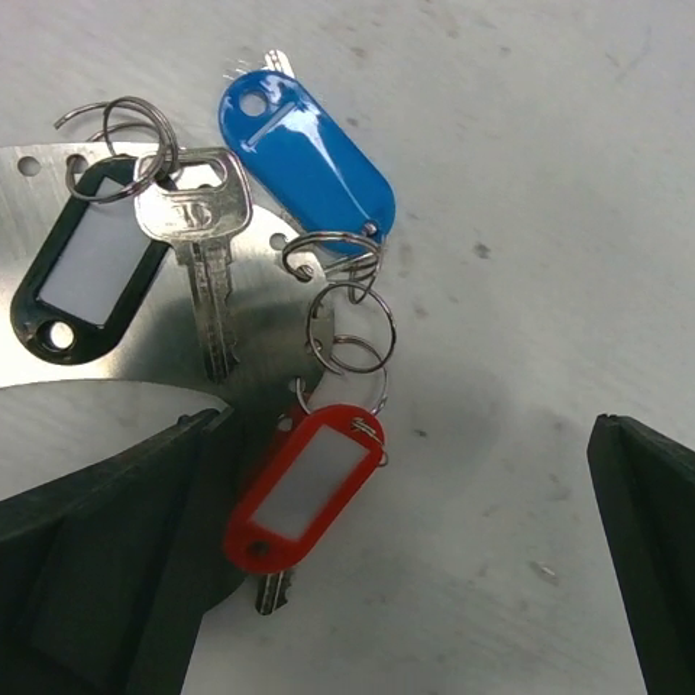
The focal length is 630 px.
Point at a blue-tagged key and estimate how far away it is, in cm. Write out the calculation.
Position in the image: (306, 159)
Edge pixels: (233, 81), (378, 241)
Size in the image = sqrt((378 - 233)^2 + (241 - 81)^2) = 216 px
True size ≈ 4.9 cm
Depth = focal length * true size / size in the image = 630 * 4.9 / 216 = 14.3 cm
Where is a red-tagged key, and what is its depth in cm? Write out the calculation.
Position in the image: (326, 459)
Edge pixels: (237, 566), (365, 411)
Size in the image = sqrt((365 - 237)^2 + (566 - 411)^2) = 201 px
True size ≈ 4.5 cm
Depth = focal length * true size / size in the image = 630 * 4.5 / 201 = 14.1 cm
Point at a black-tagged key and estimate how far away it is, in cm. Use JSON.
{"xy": [96, 264], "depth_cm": 14.1}
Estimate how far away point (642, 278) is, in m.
0.178
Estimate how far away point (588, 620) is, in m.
0.184
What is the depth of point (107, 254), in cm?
14.1
